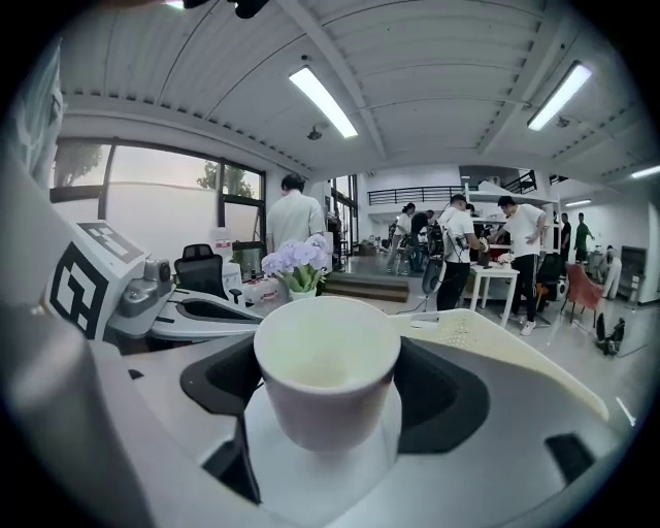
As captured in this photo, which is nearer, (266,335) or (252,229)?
(266,335)

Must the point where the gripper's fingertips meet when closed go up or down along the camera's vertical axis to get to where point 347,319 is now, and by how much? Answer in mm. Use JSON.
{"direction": "up", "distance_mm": 21}

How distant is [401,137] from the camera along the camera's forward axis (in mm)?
2118

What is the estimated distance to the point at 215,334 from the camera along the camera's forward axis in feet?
0.31

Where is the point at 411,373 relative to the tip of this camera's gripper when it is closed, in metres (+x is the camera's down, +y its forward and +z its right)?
(-0.002, -0.049, 0.044)

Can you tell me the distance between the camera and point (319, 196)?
4.01 m

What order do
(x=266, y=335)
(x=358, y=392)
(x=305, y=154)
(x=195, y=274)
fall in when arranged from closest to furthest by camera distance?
(x=358, y=392), (x=266, y=335), (x=195, y=274), (x=305, y=154)

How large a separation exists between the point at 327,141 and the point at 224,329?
3.20 m

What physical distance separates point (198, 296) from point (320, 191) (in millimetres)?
4349

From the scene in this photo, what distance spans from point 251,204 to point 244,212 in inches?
7.85

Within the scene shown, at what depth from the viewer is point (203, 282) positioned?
1.38 metres

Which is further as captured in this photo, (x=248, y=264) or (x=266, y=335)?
(x=248, y=264)

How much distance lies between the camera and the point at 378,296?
8.855 feet

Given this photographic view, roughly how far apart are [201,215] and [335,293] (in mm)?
2694

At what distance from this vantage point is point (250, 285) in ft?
7.53

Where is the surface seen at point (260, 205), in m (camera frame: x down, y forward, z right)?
(-1.141, 2.858, -1.397)

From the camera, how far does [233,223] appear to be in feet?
8.04

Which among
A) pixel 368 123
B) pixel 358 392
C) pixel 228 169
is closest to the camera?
pixel 358 392

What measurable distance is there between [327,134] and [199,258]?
103.16 inches

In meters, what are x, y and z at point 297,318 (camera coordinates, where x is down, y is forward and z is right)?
(0.032, 0.086, -0.019)

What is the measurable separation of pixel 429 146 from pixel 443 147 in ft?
0.98

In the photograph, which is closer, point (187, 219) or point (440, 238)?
point (440, 238)

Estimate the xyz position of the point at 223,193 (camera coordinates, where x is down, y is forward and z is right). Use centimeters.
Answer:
(-114.2, 214.0, -175.8)

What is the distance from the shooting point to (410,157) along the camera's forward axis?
257.0 centimetres

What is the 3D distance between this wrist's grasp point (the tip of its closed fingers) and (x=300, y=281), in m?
0.21

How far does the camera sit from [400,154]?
2.63 meters

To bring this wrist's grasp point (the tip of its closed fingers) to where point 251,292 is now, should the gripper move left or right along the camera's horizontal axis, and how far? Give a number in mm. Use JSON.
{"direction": "left", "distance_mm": 1231}
